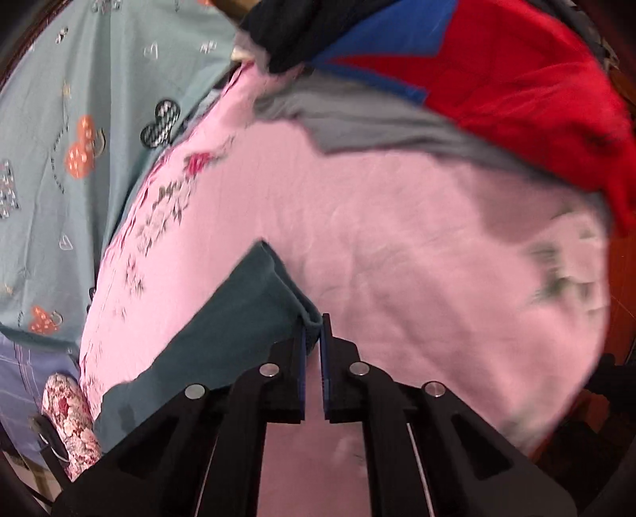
how far is it the point at x=458, y=269 to the point at x=128, y=381
Report lengths in inches.
Answer:
About 19.0 inches.
how far is it the point at x=293, y=117 to the point at x=174, y=260
Report lengths in inches.
Answer:
About 10.4 inches.
how far is it the point at x=253, y=116 to the point at x=113, y=233
Report lengths in inches.
Answer:
About 19.7 inches.
Could you figure out which of the point at x=115, y=290 and the point at x=293, y=117 is farther away?
Answer:
The point at x=115, y=290.
Say which is more distant from the camera: the point at x=113, y=233 or the point at x=253, y=116.
Answer:
The point at x=113, y=233.
Which is nearer in depth, the point at x=458, y=269 or the point at x=174, y=260?
Answer:
The point at x=458, y=269.
What is the depth value of the point at x=128, y=381, in inches?
Answer:
About 11.4 inches.
